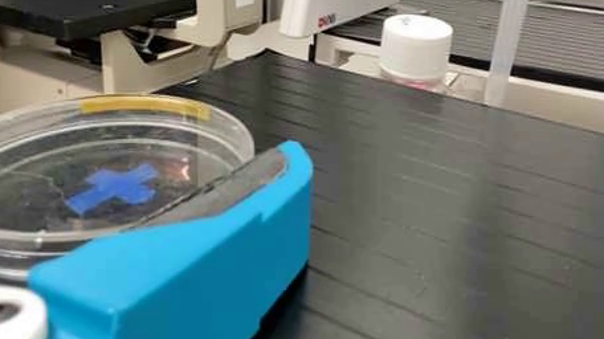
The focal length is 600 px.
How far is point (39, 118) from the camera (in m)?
0.211
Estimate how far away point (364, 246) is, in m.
0.175
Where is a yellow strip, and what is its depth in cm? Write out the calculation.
Location: (107, 102)
Edge pixels: (81, 102), (209, 109)
Span in the image = √((209 - 81)² + (109 - 102)²) = 128 px
Physical span ≈ 4.9 cm
Distance = focal length · physical span / span in the image = 600 · 4.9 / 128 = 23.0 cm
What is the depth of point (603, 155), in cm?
25.0
